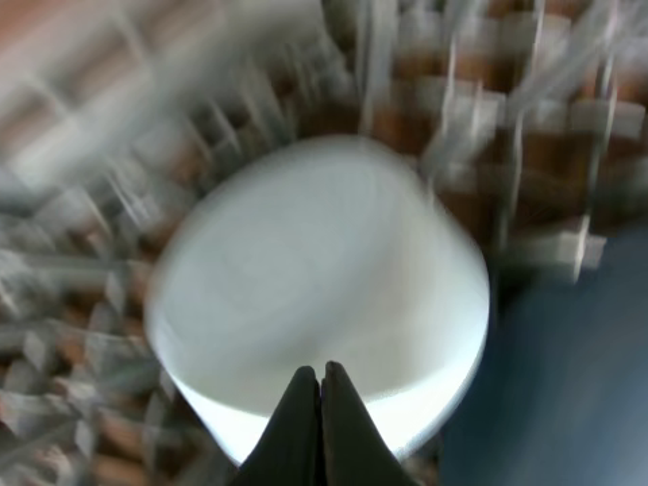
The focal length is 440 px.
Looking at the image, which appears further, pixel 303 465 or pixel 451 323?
pixel 451 323

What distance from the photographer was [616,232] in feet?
0.51

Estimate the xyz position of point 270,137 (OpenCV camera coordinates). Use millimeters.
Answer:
(-28, -55, 226)

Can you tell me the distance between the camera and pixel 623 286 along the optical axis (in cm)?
13.3

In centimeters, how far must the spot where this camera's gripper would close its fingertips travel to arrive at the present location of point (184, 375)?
5.0

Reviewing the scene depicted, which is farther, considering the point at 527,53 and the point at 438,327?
the point at 527,53

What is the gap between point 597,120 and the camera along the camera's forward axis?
21.2 cm

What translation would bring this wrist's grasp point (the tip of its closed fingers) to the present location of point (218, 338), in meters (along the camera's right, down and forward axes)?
(-0.028, -0.006, 0.034)

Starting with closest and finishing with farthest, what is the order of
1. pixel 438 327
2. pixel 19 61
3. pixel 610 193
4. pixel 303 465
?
pixel 303 465
pixel 438 327
pixel 19 61
pixel 610 193

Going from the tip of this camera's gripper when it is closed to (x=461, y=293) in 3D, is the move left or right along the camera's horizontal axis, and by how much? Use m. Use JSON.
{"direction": "right", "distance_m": 0.044}

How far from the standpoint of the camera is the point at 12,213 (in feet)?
0.71

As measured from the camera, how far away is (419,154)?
0.22 m

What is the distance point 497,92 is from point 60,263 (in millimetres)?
242

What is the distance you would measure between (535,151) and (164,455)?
0.792 ft

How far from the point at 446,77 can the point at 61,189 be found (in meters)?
0.20

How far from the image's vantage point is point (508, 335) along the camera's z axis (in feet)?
0.48

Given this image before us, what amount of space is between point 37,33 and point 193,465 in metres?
0.20

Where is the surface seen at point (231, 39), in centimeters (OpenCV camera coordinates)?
(-4.3, -9.3, 19.9)

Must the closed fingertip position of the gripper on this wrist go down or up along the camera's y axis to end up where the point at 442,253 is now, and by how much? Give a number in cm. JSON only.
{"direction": "up", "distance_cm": 3.1}

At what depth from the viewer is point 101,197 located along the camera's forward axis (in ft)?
0.75

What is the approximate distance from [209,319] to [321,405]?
0.216ft

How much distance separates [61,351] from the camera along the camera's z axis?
23.0cm

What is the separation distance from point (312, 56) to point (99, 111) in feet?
0.35

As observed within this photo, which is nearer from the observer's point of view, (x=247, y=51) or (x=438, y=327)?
(x=438, y=327)

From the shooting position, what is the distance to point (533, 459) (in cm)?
12.9

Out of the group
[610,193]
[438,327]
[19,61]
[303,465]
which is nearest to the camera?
[303,465]

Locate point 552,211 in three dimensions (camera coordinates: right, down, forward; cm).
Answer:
(11.0, -1.5, 21.3)
